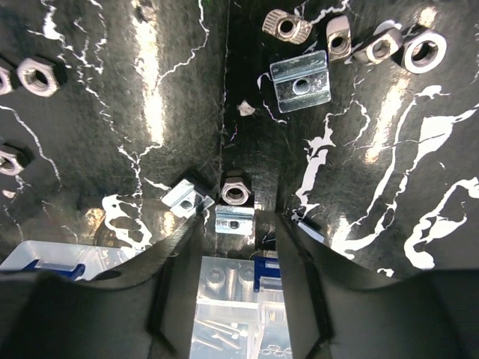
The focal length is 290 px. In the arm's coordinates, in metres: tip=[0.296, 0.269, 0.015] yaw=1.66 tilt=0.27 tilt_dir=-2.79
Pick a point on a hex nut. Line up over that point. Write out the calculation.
Hex nut: pixel (424, 50)
Spot straight below the gripper: (238, 220)
Offset right in the image ~ 0.066 m
Offset up in the image ~ 0.080 m
Image right, in the arm's axes = (cos(yaw), sin(yaw)) = (cos(1.66), sin(1.66)) = (-0.089, 0.996)
Image up, in the arm's axes = (-sin(yaw), cos(yaw)) = (-0.996, -0.089)
Move = offset right * image right + offset up * image up = 0.066 * (-0.089, 0.996) + 0.080 * (-0.996, -0.089) = (-0.086, 0.059) m
Target = tip + move = (0.296, 0.269) + (-0.086, 0.059) = (0.210, 0.328) m
Length of the move = sqrt((-0.086)**2 + 0.059**2) = 0.104 m
Lined up before moving (within 0.02 m)? 0.104 >= 0.02, so no
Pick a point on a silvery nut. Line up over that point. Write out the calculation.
Silvery nut: pixel (43, 87)
Spot straight below the gripper: (238, 220)
Offset right in the image ~ -0.076 m
Offset up in the image ~ 0.067 m
Image right, in the arm's axes = (cos(yaw), sin(yaw)) = (cos(1.66), sin(1.66)) = (-0.089, 0.996)
Image up, in the arm's axes = (-sin(yaw), cos(yaw)) = (-0.996, -0.089)
Move = offset right * image right + offset up * image up = -0.076 * (-0.089, 0.996) + 0.067 * (-0.996, -0.089) = (-0.060, -0.082) m
Target = tip + move = (0.296, 0.269) + (-0.060, -0.082) = (0.236, 0.187) m
Length of the move = sqrt((-0.060)**2 + (-0.082)**2) = 0.102 m
Lined up before moving (within 0.02 m)? 0.102 >= 0.02, so no
